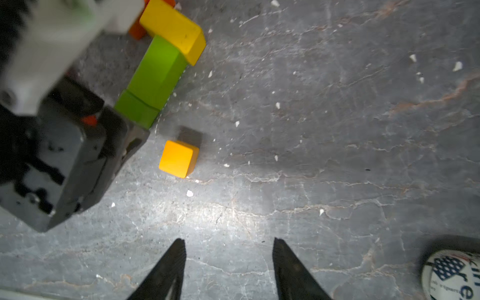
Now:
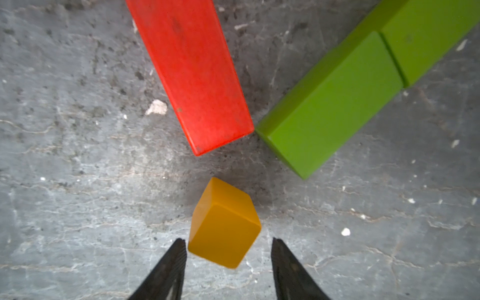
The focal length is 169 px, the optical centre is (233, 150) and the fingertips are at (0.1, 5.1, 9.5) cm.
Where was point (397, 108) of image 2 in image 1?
[188, 113]
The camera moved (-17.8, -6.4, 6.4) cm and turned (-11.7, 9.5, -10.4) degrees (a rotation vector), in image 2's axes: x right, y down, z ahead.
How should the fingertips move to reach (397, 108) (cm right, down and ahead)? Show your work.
Match in image 1: (188, 113)
Lens distortion: small
Without the rotation = (188, 113) rotated by (11.7, -9.5, 10.4) degrees = (164, 59)
Parallax in x = 164 - 397 = -233 px
Pixels from centre = 164 - 233 = -69 px
Depth = (focal length * move right - pixels from centre * move ahead) / parallax = (169 * (-17.8) - (-69) * 6.4) / (-233) = (-3008.2 - (-441.6)) / (-233) = -2566.6 / (-233) = 11.0 cm
Right of the camera ≈ 10.8 cm
Down from the camera ≈ -2.5 cm
From the fingertips = (right, down, depth) - fingertips = (10.8, -2.5, 11.0) - (0.1, 5.1, 9.5) = (10.7, -7.6, 1.5) cm
Is that point where the fingertips would close? no
